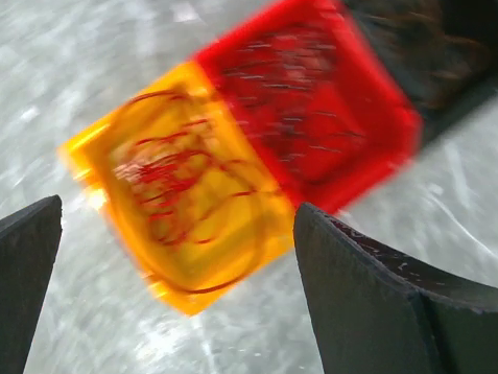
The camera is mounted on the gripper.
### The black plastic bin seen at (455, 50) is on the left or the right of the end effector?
right

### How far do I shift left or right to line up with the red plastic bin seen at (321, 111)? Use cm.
right: 12.6

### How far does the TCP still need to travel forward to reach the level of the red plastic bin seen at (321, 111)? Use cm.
20.3

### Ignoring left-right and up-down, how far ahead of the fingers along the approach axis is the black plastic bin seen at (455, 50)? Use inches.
10.0

